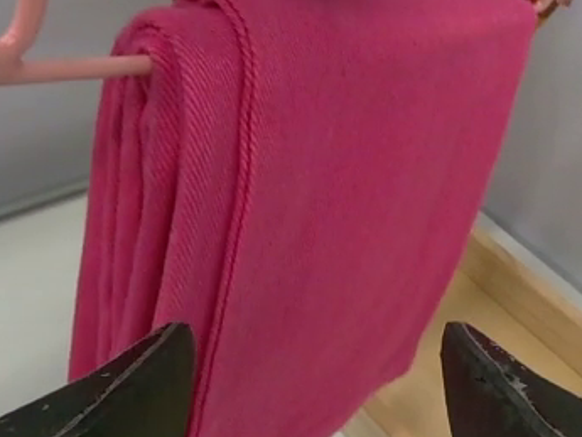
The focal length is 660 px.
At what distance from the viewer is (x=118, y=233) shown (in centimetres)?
19.9

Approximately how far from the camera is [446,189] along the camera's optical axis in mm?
316

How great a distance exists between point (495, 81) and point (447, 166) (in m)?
0.043

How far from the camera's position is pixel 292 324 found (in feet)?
0.829

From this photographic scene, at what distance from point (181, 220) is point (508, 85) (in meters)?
0.194

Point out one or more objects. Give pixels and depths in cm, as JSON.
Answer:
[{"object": "trousers", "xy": [299, 210], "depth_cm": 21.6}]

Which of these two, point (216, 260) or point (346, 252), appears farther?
point (346, 252)

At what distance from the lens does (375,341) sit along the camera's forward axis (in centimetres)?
35.1

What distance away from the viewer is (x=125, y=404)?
0.325 feet

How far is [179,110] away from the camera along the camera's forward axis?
0.169 metres

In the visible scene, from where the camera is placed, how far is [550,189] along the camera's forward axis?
0.702 meters

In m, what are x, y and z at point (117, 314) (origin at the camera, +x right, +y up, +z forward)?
(-0.055, -0.031, 0.213)

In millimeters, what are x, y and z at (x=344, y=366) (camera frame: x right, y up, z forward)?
(27, -75, 329)

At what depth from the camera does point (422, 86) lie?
24.4cm

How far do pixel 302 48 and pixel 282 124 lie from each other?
0.021 metres

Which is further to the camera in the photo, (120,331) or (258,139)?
(120,331)

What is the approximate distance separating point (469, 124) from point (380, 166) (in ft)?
0.236

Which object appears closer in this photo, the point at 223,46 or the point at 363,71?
the point at 223,46
